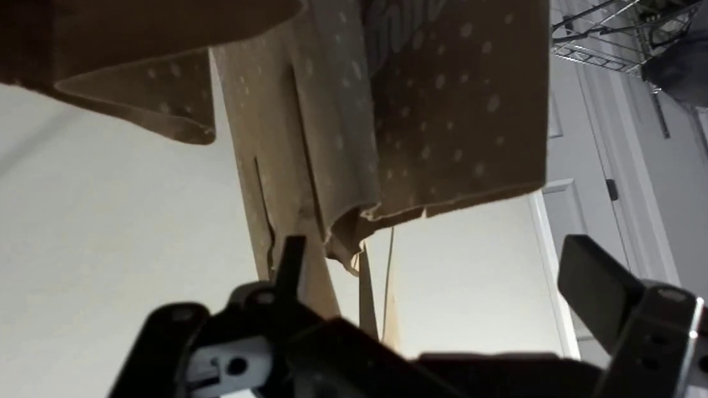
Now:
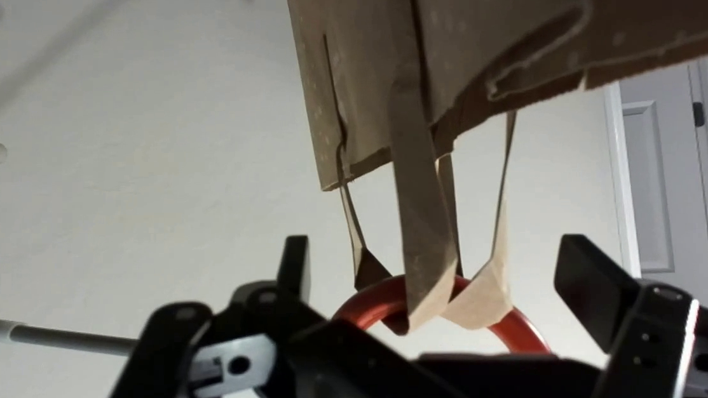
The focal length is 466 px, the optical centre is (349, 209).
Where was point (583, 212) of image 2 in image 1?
[517, 285]
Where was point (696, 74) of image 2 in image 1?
[605, 156]
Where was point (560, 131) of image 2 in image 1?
[488, 211]
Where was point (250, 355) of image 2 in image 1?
moved
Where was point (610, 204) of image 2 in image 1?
[540, 276]
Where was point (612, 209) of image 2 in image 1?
[543, 281]
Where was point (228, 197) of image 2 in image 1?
[175, 290]
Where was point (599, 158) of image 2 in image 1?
[525, 234]
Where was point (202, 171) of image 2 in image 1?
[149, 267]
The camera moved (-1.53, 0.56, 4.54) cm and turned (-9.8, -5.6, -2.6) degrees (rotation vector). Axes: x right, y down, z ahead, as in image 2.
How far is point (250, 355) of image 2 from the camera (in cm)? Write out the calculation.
In image 1: it moved, so can't triangulate
Depth ≈ 11.5 cm
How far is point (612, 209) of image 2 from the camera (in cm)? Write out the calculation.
In image 1: (543, 281)
Lens distortion: small
With the camera's turn undone = (543, 281) rotated by (9.8, 5.6, 2.6) degrees = (594, 212)
Disparity in x = 594 - 612 = -18 px
Pixels from centre = 594 - 349 = 245 px
Depth = (focal length * move right - pixels from centre * move ahead) / disparity = (466 * (-1.53) - 245 * 4.54) / (-18) = (-712.98 - 1112.3) / (-18) = -1825.28 / (-18) = 101.4 cm
